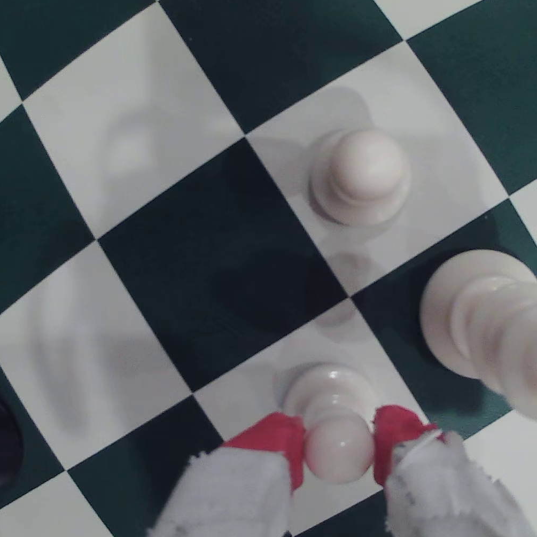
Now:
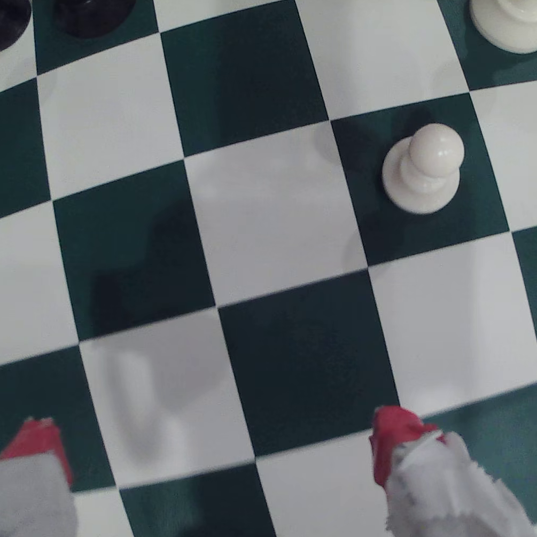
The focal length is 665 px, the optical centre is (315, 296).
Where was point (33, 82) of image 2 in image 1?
out of view
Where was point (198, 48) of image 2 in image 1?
[109, 481]
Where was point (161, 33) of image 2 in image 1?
[61, 467]
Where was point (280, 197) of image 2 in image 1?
out of view
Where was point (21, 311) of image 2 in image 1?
out of view
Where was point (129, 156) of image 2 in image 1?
out of view
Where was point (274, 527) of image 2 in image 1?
out of view
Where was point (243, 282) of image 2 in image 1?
out of view
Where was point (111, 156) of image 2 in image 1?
out of view
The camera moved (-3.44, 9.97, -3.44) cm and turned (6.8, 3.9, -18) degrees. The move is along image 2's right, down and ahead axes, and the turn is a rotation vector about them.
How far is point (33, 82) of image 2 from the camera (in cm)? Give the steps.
Match in image 1: out of view, so can't triangulate
Estimated depth ~ 15.4 cm
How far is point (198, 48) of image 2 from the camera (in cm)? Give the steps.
Match in image 1: (109, 481)
Lens distortion: too large to triangulate
Estimated depth ~ 15.4 cm
